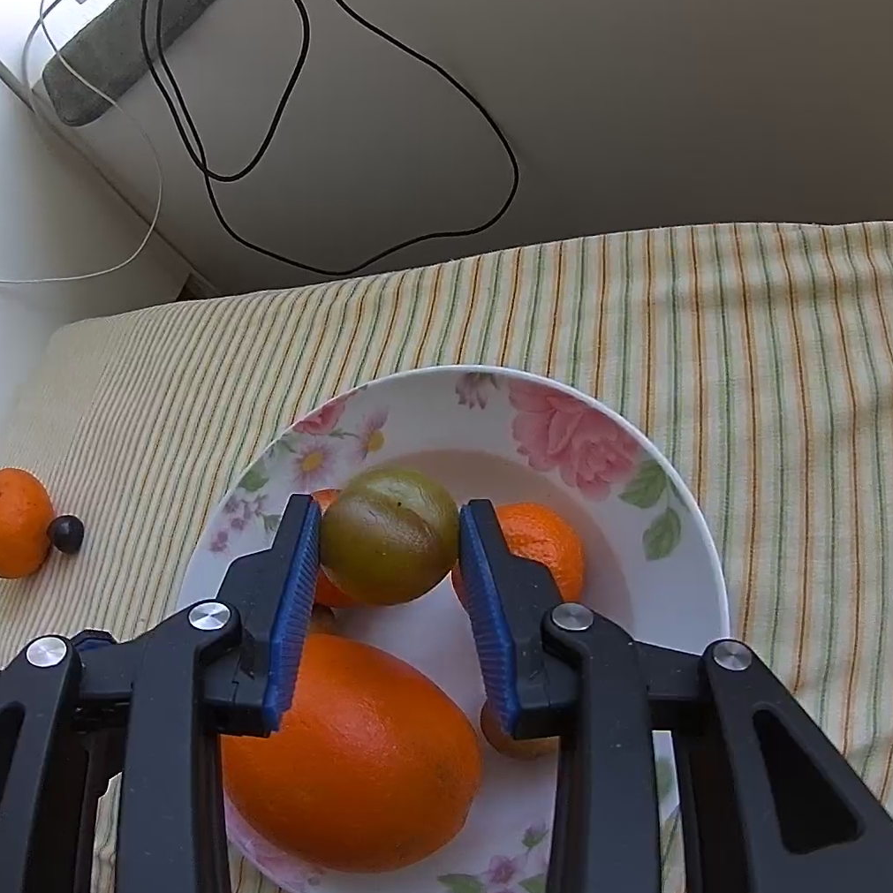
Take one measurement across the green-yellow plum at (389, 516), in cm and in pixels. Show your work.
Real span ≈ 3.2 cm
Edge pixels: (389, 465), (389, 605)
Span in pixels = 605 - 465 = 140 px
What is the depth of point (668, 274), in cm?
18.9
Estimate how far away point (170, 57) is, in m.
0.37
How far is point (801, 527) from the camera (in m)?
0.12
